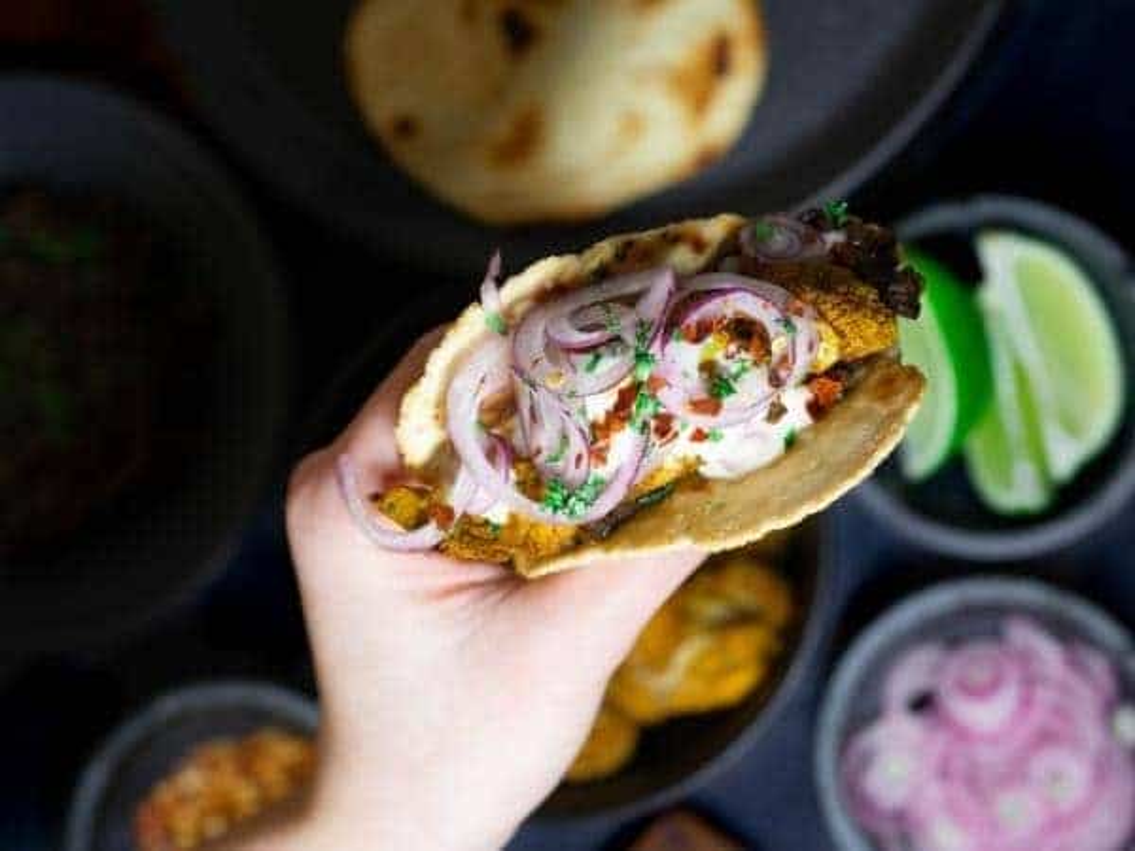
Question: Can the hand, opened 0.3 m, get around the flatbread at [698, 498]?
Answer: Yes.

